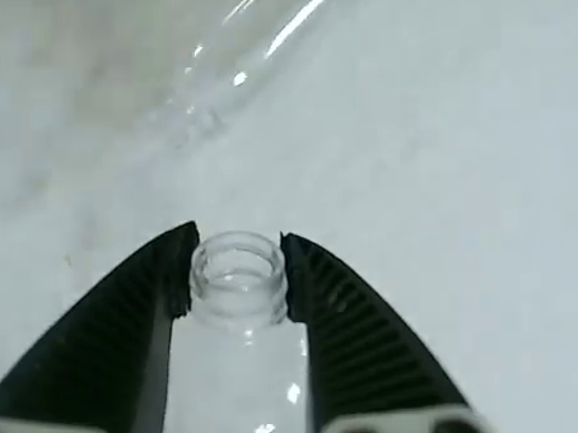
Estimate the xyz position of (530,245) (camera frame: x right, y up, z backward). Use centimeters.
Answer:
(12.0, -1.4, -29.3)

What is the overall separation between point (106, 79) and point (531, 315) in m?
0.244

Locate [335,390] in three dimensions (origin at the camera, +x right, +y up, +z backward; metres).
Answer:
(0.007, -0.027, -0.091)

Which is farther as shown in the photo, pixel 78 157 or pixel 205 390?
pixel 205 390

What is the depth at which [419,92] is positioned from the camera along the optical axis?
0.239m

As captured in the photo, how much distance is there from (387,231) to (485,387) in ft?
0.384

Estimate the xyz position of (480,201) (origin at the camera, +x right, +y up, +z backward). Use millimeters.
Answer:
(89, 7, -271)

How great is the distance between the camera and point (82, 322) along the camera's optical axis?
10.1cm

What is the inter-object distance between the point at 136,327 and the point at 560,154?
0.246 metres

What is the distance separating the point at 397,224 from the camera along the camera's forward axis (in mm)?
257

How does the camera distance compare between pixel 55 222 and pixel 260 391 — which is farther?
pixel 260 391

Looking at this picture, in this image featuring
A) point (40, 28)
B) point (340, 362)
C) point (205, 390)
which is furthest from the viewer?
point (205, 390)

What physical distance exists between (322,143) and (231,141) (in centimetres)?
3.9

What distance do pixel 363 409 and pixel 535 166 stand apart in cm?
22.5

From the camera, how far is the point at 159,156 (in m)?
0.205

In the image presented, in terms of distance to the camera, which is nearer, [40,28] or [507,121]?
[40,28]

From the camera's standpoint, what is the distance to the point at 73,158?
19.3 centimetres

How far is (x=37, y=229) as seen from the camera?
19.6 centimetres

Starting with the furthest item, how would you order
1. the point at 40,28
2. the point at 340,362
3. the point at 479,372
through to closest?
the point at 479,372 → the point at 40,28 → the point at 340,362

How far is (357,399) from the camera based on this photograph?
0.089 meters

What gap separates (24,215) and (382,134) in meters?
0.141

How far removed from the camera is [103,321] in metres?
0.102

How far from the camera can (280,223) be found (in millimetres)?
233
